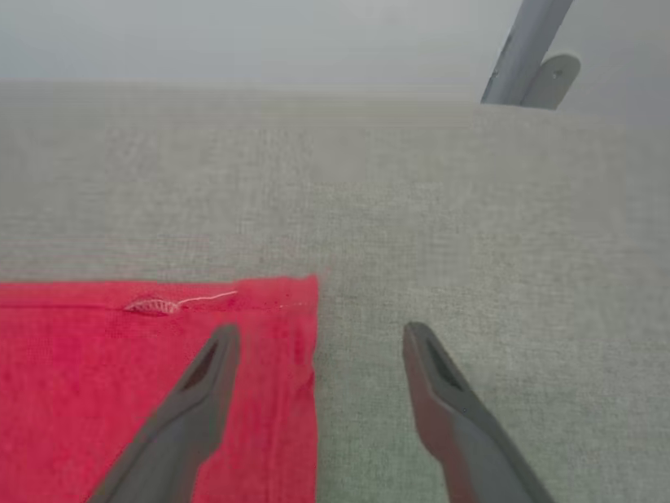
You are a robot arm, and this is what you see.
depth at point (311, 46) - 410 mm.
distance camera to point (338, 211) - 235 mm.
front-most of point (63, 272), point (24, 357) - Point (24, 357).
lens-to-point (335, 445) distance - 169 mm.
